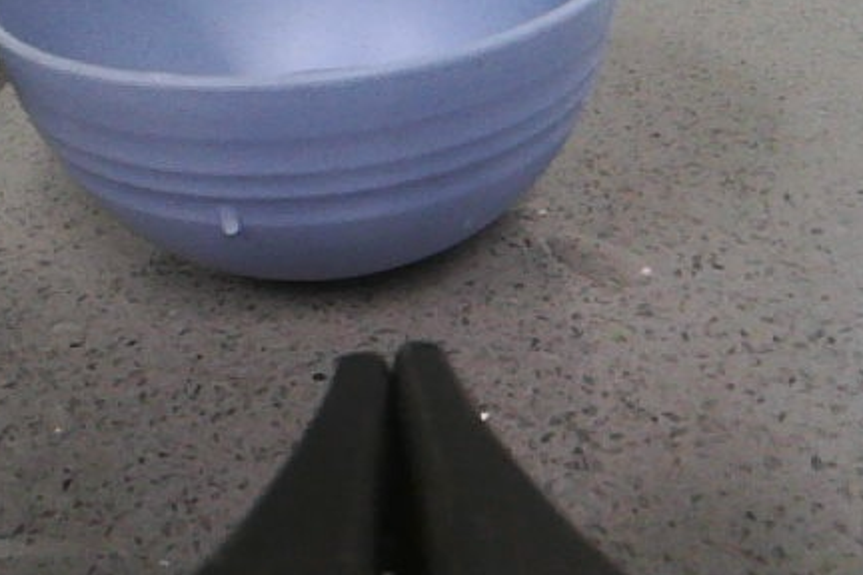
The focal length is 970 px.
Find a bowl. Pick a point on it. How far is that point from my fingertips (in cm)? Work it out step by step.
Where the fingertips would meet: pixel (403, 420), depth ≈ 11.7 cm
Bowl: pixel (360, 0), depth ≈ 30.6 cm
Forward = object depth - fingertip depth = 30.6 - 11.7 = 18.9 cm
Right of the fingertips ≈ -1.2 cm
Down from the fingertips ≈ -8.0 cm
Straight-line distance = √(forward² + right² + down²) = √(18.9² + (-1.2)² + (-8.0)²) = 20.6 cm
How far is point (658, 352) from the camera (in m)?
0.21
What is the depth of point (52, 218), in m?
0.28
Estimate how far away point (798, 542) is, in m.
0.17
